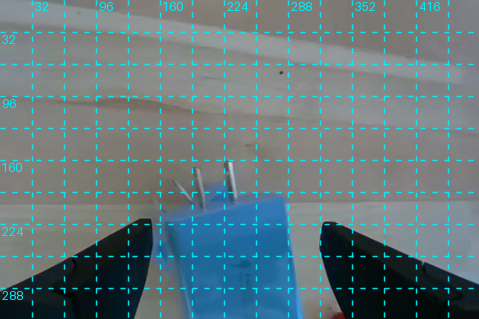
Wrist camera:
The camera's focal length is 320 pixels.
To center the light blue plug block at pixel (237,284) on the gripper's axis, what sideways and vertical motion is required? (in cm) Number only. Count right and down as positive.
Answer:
0.1, 1.8
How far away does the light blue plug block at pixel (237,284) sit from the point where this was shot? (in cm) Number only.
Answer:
11.2
